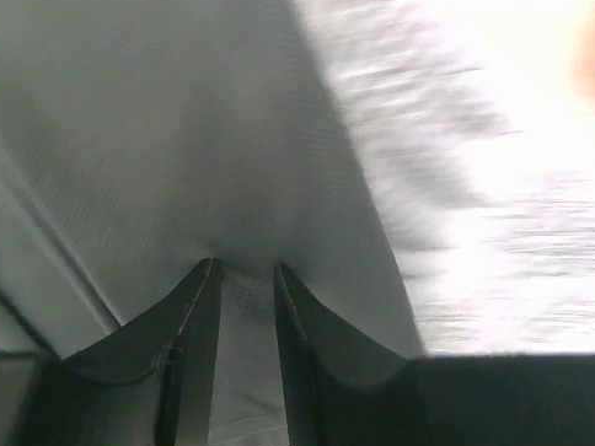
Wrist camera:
1. How far is the grey cloth near 101,114 from my fingertips (centimetres)?
I estimate 6.2 centimeters.
